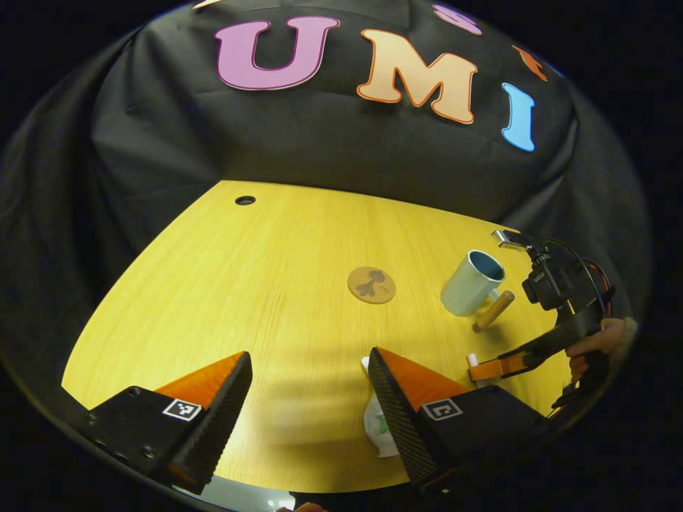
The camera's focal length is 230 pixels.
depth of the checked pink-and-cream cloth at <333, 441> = checked pink-and-cream cloth not found
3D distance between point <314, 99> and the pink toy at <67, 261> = not in this picture
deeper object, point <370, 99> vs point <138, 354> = point <370, 99>
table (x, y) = <256, 284>
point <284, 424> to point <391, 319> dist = 22.0 centimetres
